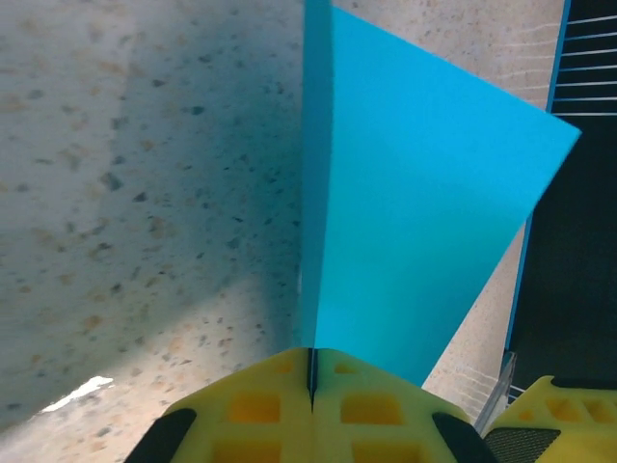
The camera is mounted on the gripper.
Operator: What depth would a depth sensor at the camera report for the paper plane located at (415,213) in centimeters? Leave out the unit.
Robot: 10.5
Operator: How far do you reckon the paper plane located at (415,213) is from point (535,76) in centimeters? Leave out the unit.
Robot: 35.6
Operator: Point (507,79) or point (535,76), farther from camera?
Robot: point (535,76)
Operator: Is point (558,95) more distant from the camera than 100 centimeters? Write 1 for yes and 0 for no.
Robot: 0
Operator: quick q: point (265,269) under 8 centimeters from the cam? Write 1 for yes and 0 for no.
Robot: 0
